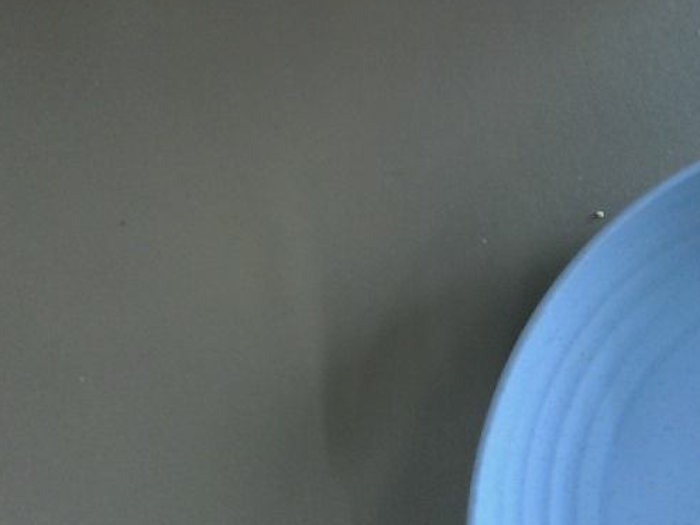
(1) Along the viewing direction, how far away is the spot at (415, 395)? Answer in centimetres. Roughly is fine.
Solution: Roughly 20 cm from the viewpoint.
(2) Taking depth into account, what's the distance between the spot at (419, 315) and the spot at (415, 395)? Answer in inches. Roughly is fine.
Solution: About 1 in apart.
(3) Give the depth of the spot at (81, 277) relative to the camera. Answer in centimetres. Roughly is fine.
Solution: Its depth is about 19 cm.
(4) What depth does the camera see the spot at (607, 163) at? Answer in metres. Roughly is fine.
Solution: It's about 0.20 m away.
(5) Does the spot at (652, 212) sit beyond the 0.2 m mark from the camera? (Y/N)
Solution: N.
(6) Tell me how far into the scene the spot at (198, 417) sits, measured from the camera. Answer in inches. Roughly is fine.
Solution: Roughly 8 in from the viewpoint.
